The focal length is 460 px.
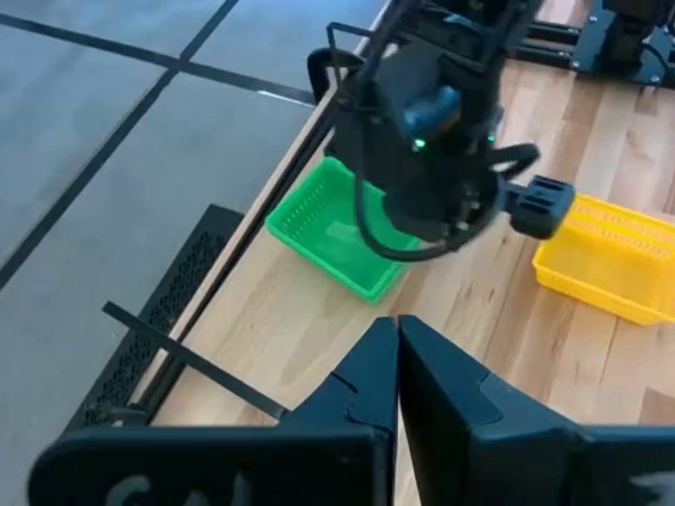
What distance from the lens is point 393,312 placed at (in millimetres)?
557

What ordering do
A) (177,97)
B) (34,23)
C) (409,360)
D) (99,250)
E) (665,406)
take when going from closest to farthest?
(409,360) < (665,406) < (99,250) < (177,97) < (34,23)

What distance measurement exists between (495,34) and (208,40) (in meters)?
2.34

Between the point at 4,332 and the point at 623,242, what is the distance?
1927 millimetres

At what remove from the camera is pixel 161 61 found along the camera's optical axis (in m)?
2.27

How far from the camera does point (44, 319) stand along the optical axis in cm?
165.3

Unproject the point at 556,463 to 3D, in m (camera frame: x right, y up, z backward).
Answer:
(0.018, -0.018, -0.037)

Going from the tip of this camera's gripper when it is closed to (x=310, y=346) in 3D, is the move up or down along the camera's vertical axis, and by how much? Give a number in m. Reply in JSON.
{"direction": "down", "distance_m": 0.085}

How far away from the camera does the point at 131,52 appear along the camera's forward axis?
2.33m

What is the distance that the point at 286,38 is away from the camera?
2192mm

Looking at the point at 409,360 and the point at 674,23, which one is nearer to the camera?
the point at 409,360

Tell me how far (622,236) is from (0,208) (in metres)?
2.27

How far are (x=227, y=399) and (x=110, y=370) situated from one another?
469 millimetres

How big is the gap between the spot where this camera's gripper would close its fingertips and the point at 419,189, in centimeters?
21.0

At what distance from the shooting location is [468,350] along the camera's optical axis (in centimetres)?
52.0

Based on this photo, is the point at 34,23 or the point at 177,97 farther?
the point at 34,23

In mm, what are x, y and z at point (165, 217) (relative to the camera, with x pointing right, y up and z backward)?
(-664, 138, -1781)

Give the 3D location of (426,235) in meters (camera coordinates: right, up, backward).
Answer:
(0.067, 0.013, -0.337)

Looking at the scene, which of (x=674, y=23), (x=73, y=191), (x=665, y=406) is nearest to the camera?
(x=665, y=406)

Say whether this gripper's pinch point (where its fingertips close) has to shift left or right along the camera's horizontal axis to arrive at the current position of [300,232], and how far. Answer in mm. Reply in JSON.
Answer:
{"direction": "left", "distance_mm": 58}

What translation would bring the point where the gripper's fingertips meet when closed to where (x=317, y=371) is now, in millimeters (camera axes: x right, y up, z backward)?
(-35, -109, -387)

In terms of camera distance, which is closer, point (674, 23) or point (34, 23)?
point (674, 23)

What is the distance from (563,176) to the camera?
23.91 inches

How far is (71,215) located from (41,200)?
192 mm

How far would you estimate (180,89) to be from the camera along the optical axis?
83.89 inches

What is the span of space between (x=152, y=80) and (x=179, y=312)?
168.4 centimetres

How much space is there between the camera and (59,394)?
1505mm
